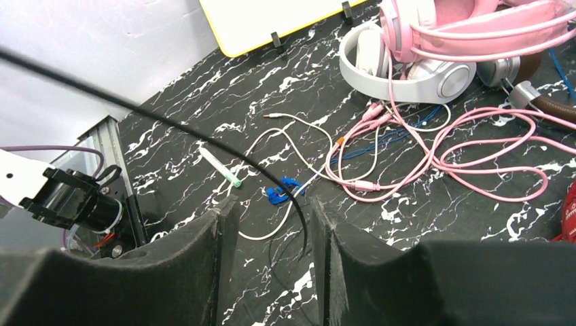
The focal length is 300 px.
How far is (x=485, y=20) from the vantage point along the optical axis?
0.28m

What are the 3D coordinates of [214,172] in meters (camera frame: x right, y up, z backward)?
(-0.128, -0.011, -0.509)

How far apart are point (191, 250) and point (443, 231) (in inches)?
13.13

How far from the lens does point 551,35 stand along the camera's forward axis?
0.870 ft

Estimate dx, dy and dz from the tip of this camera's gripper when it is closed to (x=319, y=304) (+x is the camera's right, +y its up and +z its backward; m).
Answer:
(0.020, -0.038, 0.031)

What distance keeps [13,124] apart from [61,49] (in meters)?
0.20

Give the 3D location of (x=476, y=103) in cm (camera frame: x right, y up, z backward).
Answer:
(25.9, 8.6, -40.2)

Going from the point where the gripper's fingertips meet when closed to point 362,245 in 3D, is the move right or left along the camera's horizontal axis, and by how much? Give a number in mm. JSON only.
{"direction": "right", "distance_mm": 28}

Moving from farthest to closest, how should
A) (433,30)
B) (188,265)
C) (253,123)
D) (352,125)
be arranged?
(253,123) > (352,125) > (433,30) > (188,265)

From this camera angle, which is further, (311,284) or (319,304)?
(311,284)

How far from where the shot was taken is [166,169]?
1.826 ft

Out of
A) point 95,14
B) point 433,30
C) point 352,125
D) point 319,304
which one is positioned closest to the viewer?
point 319,304

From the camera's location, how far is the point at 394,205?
0.37 m

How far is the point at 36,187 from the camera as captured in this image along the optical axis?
1.309 feet

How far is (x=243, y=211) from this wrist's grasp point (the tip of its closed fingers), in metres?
0.31

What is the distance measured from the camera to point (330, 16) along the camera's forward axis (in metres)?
0.61

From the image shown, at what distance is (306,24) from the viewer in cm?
59.3

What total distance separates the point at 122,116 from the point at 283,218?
53.6cm

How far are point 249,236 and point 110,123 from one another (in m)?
0.52

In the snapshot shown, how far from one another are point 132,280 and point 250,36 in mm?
632

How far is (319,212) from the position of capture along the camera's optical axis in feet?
0.38

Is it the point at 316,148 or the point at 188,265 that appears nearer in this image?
the point at 188,265

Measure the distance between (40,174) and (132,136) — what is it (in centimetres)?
26.0

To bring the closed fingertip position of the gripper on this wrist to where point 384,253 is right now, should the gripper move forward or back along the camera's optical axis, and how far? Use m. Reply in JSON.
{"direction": "back", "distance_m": 0.076}

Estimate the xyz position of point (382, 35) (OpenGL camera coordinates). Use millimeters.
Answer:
(137, 191, -430)

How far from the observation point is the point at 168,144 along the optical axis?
23.26 inches

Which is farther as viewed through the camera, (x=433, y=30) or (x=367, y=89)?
(x=367, y=89)
